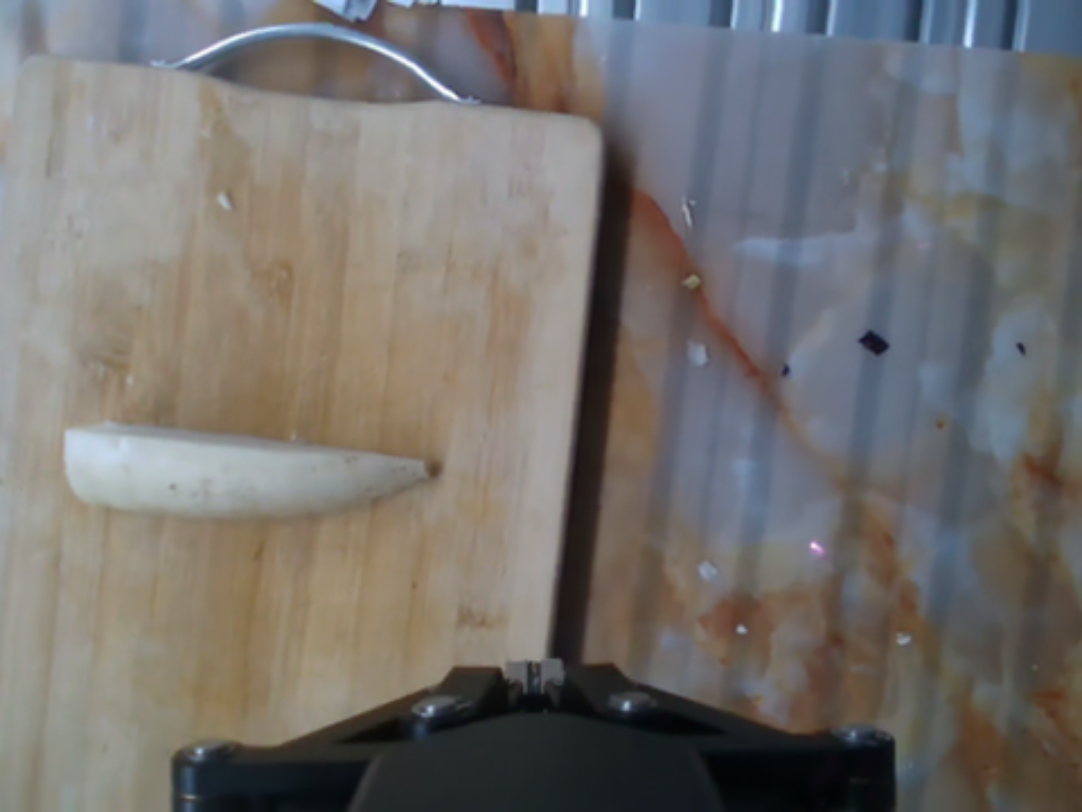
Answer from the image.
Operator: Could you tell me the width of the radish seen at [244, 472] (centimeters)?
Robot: approx. 3.0 cm
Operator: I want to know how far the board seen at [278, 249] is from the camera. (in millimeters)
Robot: approx. 408 mm
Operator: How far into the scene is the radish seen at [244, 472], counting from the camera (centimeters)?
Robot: approx. 38.1 cm
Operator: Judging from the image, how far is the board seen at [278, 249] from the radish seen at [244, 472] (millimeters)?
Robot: approx. 92 mm
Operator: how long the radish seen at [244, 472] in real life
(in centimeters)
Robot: approx. 12.1 cm
